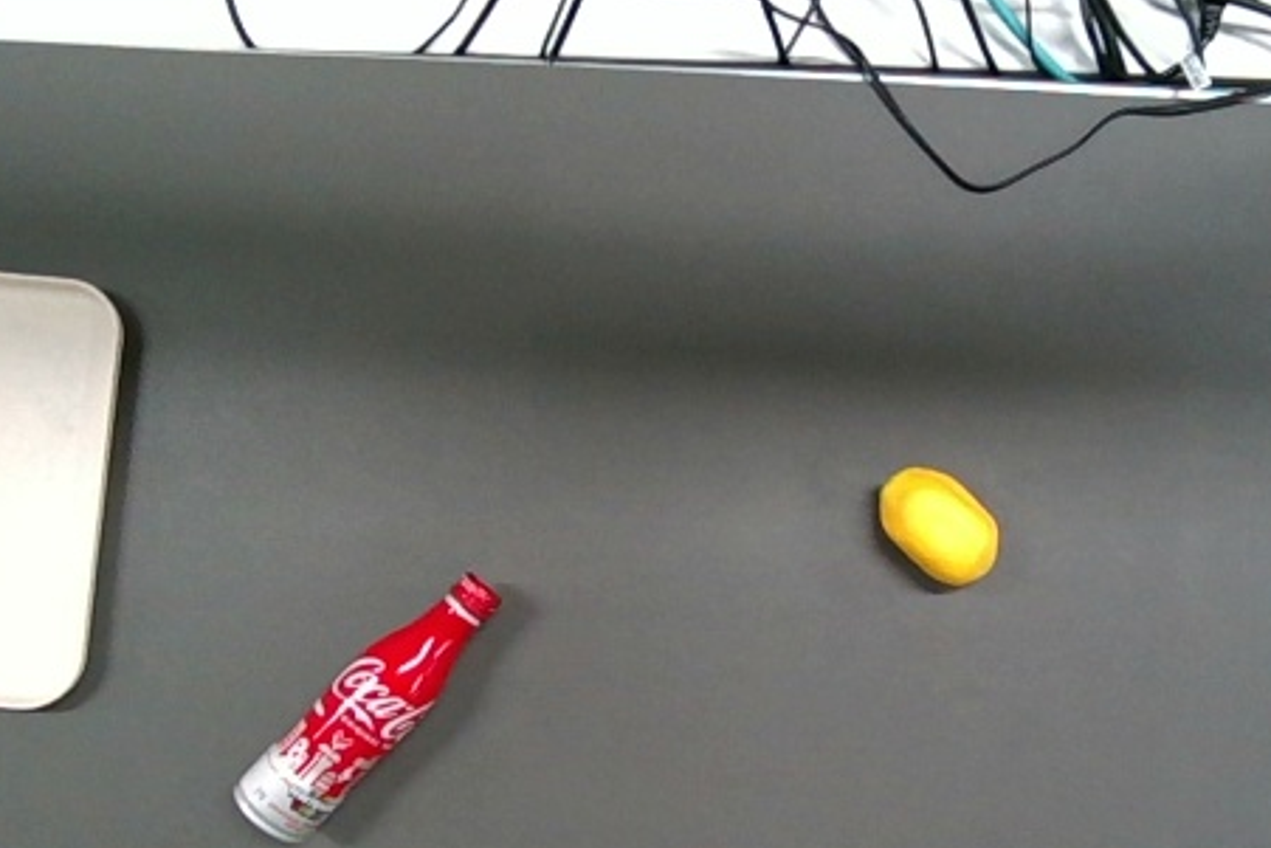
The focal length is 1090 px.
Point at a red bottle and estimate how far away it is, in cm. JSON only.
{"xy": [384, 688], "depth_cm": 64.1}
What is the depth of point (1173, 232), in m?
0.722
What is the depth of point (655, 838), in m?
0.688
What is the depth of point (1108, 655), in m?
0.708
